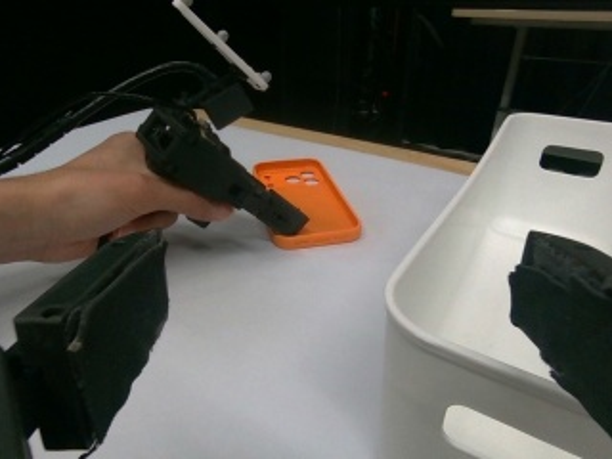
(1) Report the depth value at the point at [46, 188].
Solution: Around 0.228 m.
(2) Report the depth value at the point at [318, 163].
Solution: Around 0.458 m.
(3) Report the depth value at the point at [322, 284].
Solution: Around 0.294 m.
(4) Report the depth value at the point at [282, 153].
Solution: Around 0.510 m.
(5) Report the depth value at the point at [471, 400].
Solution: Around 0.117 m.
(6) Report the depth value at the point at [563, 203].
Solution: Around 0.330 m.
